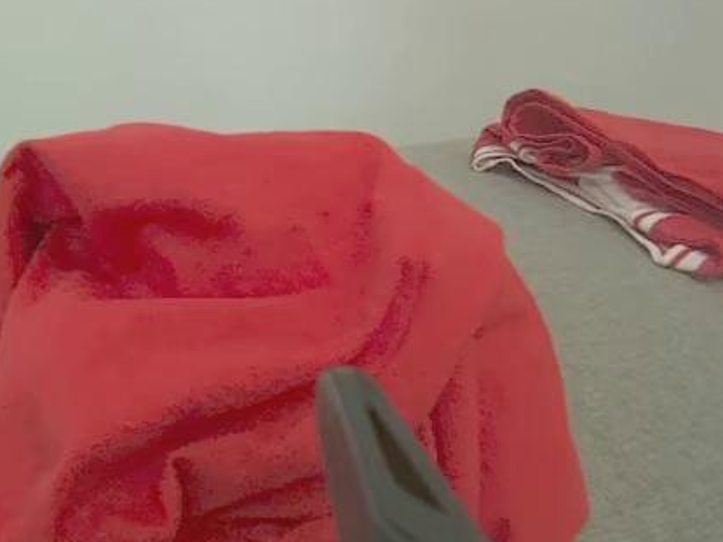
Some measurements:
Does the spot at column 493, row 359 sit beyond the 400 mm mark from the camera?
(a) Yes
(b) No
b
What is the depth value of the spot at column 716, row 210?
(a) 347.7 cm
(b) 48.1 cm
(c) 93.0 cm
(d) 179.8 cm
b
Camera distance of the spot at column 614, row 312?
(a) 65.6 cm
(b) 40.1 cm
b
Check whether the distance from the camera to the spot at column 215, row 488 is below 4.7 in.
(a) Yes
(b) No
b
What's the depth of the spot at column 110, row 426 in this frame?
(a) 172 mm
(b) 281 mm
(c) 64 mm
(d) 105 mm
a
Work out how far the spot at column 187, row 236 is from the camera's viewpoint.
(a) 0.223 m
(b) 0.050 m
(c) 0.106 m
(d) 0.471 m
a
